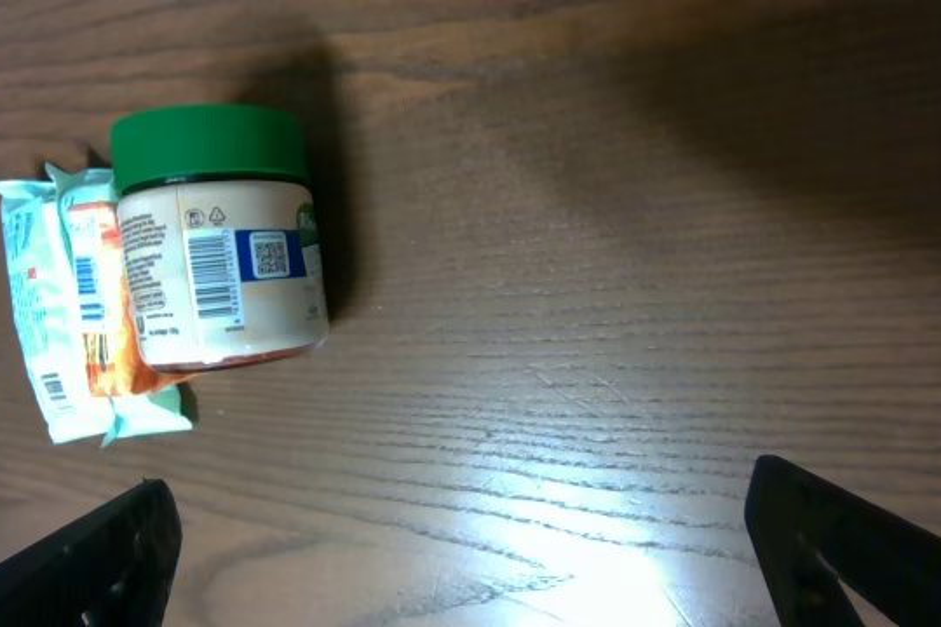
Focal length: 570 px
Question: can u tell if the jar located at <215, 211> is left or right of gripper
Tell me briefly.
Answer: left

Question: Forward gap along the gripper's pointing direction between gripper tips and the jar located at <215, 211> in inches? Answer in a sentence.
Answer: That'd be 4.1 inches.

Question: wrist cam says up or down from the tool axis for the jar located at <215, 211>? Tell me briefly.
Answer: Direction: up.

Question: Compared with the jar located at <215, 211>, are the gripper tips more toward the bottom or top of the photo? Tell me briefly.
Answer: The gripper tips are closer to the bottom edge than the jar located at <215, 211>.

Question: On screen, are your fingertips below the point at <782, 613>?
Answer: No.

